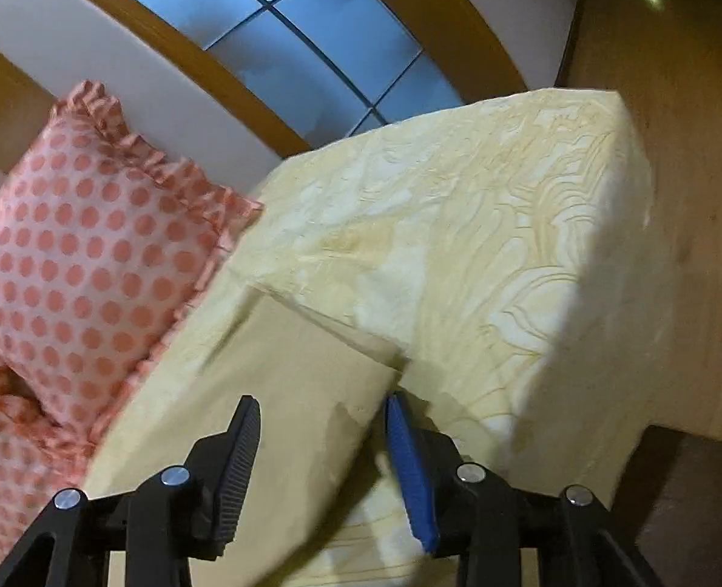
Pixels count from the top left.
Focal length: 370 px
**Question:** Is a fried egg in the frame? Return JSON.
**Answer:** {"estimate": false}

**Question:** the surface at column 326, row 358 vs the surface at column 266, row 147, which is further away
Return JSON.
**Answer:** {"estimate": "surface at column 266, row 147"}

**Question:** Point to a pale yellow bedcover. Return JSON.
**Answer:** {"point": [476, 255]}

